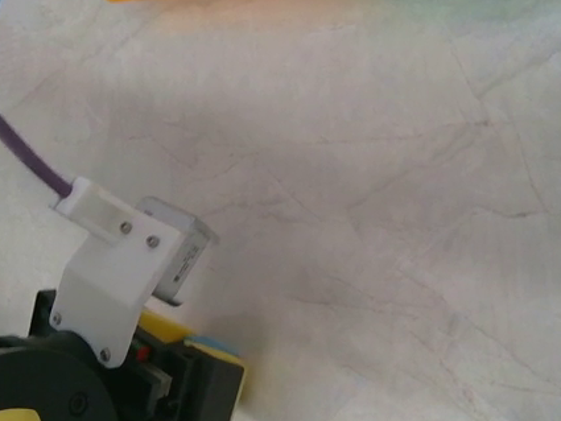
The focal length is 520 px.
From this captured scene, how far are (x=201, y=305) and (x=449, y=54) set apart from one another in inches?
8.67

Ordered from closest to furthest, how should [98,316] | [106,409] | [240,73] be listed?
[106,409] < [98,316] < [240,73]

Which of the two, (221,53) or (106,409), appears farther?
(221,53)

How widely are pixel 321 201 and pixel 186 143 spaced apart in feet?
0.44

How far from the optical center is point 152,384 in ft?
0.72

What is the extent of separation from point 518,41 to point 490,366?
0.557ft

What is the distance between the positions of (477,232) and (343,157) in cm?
9.4

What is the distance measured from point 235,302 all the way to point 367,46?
0.18m

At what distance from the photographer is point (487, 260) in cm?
25.4

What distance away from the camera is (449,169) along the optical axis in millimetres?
278

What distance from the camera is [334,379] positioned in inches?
11.11

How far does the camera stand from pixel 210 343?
322 millimetres

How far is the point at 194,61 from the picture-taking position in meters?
0.42

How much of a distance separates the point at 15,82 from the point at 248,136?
0.35m

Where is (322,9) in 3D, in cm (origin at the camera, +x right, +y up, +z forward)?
(2.9, 13.6, 35.8)

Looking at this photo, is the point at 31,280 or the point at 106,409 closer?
the point at 106,409

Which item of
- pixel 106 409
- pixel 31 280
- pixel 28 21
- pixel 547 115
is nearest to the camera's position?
pixel 106 409

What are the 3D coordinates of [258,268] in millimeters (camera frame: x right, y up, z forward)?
(-14, -37, 331)

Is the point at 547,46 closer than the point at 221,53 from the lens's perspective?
Yes

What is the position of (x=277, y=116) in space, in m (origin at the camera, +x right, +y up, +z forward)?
(-0.002, 0.063, 0.356)

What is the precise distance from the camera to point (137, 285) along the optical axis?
21.3 centimetres

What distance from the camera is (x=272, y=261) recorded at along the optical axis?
0.33 m

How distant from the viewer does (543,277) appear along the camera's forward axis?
238mm
